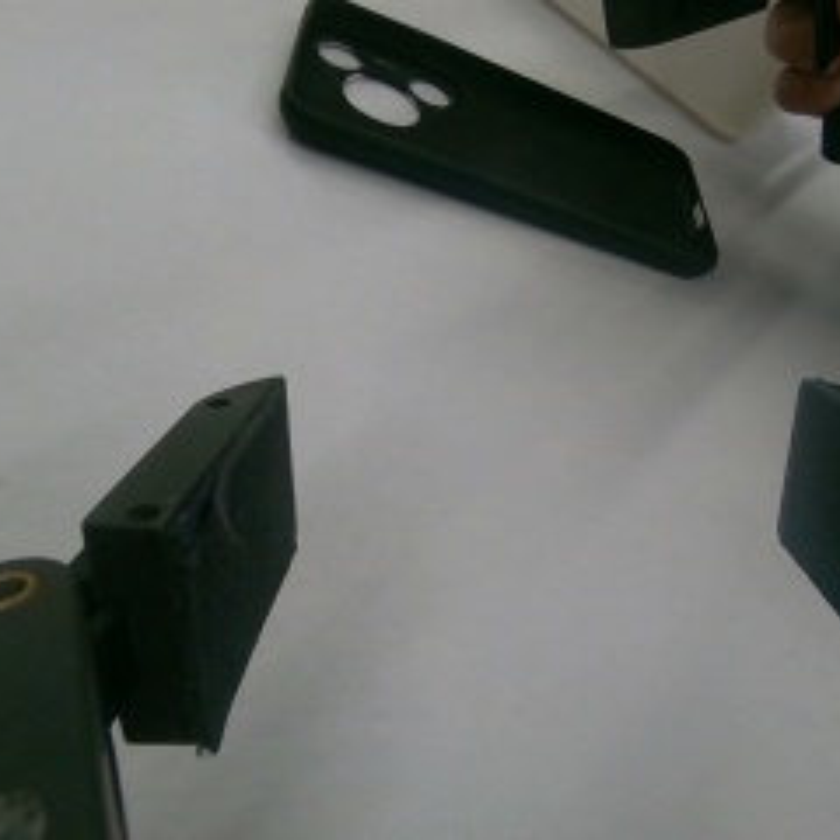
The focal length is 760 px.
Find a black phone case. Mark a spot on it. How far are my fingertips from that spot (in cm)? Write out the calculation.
Where the fingertips would meet: at (530, 433), depth ≈ 11.2 cm
Black phone case: at (509, 148), depth ≈ 28.5 cm
Ahead = object depth - fingertip depth = 28.5 - 11.2 = 17.3 cm
Right of the fingertips ≈ 0.8 cm
Down from the fingertips ≈ -10.4 cm
Distance = √(ahead² + right² + down²) = √(17.3² + 0.8² + (-10.4)²) = 20.2 cm
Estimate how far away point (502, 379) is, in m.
0.22
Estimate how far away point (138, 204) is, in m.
0.20
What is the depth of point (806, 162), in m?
0.39
